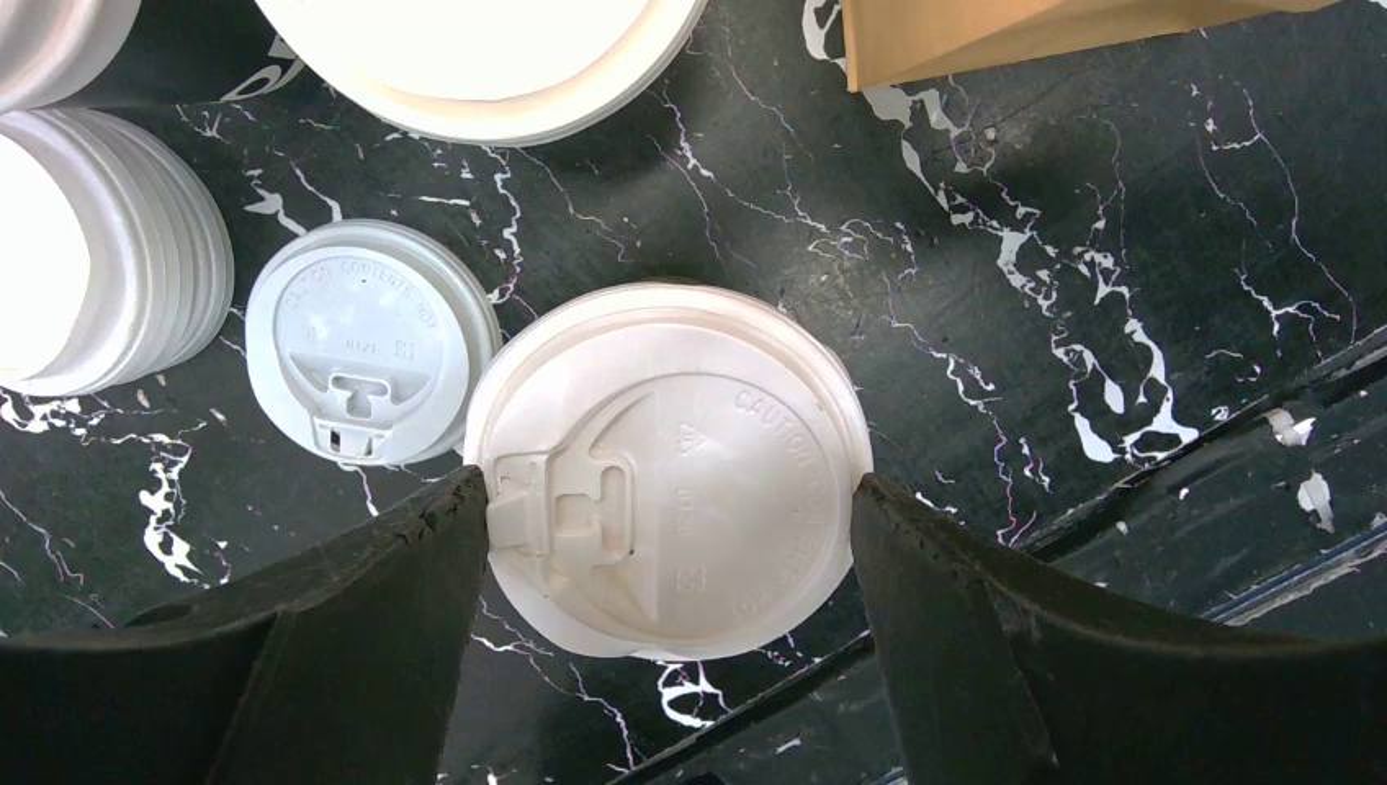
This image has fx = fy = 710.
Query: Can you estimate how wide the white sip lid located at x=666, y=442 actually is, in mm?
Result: 77 mm
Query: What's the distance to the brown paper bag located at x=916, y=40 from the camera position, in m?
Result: 0.158 m
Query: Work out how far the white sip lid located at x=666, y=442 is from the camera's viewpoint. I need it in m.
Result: 0.140 m
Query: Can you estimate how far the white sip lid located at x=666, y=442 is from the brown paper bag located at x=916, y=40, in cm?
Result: 10.7 cm
